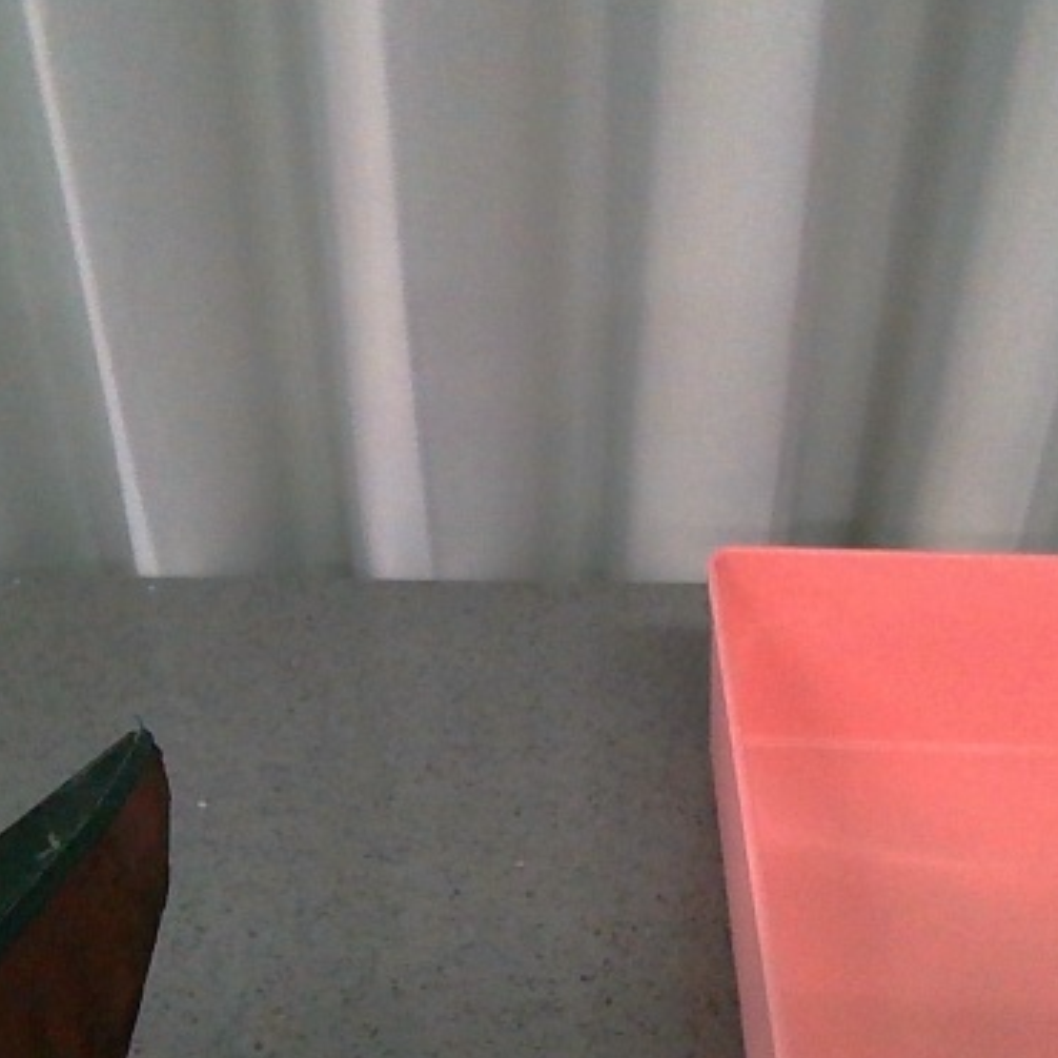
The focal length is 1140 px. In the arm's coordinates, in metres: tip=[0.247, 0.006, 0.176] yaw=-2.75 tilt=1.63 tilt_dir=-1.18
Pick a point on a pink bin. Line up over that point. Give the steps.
Pink bin: at (959, 999)
Spot straight below the gripper: below the image
Error right in the image ≈ 0.147 m
Error up in the image ≈ 0.211 m
Image right, in the arm's axes = (cos(yaw), sin(yaw)) = (cos(-2.75), sin(-2.75)) = (-0.924, -0.382)
Image up, in the arm's axes = (-sin(yaw), cos(yaw)) = (0.382, -0.924)
Move = error right * image right + error up * image up = 0.147 * (-0.924, -0.382) + 0.211 * (0.382, -0.924) = (-0.055, -0.251) m
Target = tip + move = (0.247, 0.006) + (-0.055, -0.251) = (0.192, -0.245) m
Distance to move = sqrt((-0.055)^2 + (-0.251)^2) = 0.257 m
Already lined up (within 0.02 m)? 0.257 >= 0.02, so no
